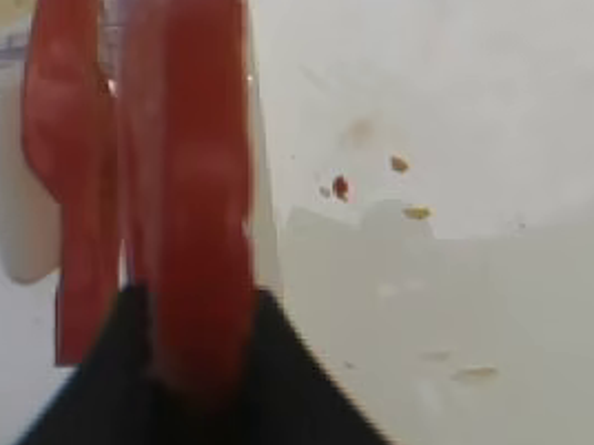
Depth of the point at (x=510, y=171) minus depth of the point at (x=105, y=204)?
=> 6.6 cm
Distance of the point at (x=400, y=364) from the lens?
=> 29.1 cm
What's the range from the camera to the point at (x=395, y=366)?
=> 29.1 cm
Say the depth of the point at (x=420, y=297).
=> 28.4 cm
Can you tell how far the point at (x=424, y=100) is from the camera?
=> 26.3 cm
